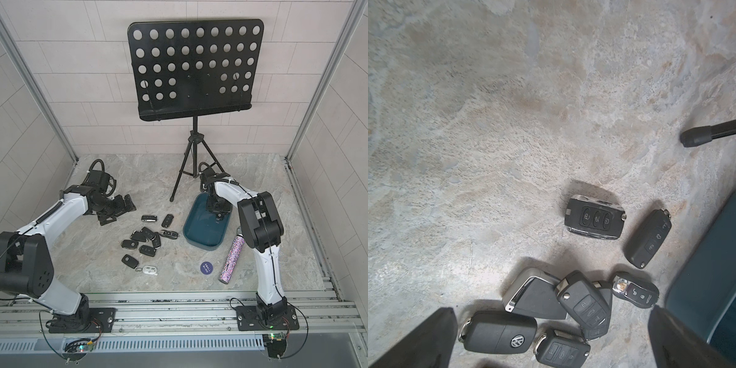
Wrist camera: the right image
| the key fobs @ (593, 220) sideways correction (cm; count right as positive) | 3.6 |
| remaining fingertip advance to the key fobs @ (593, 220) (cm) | 9.5 |
